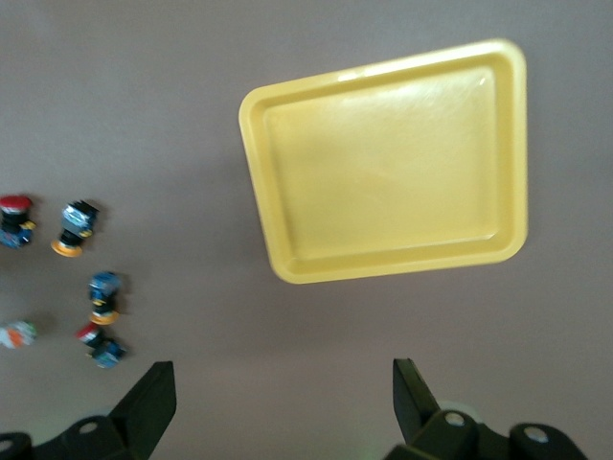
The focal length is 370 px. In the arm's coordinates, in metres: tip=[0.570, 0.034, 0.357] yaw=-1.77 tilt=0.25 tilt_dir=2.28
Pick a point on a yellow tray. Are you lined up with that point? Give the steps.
Yellow tray: at (388, 165)
Going straight down, the gripper lands at: (339, 193)
Offset right in the image ≈ 0.063 m
Offset up in the image ≈ 0.038 m
Image right, in the arm's axes = (cos(yaw), sin(yaw)) = (cos(-1.77), sin(-1.77)) = (-0.198, -0.980)
Image up, in the arm's axes = (-sin(yaw), cos(yaw)) = (0.980, -0.198)
Move = offset right × image right + offset up × image up = 0.063 × (-0.198, -0.980) + 0.038 × (0.980, -0.198) = (0.025, -0.069) m
Goal = tip + move = (0.570, 0.034) + (0.025, -0.069) = (0.595, -0.035) m
Length of the move = √(0.025² + (-0.069)²) = 0.073 m
Lined up (within 0.02 m)? 0.073 ≥ 0.02, so no
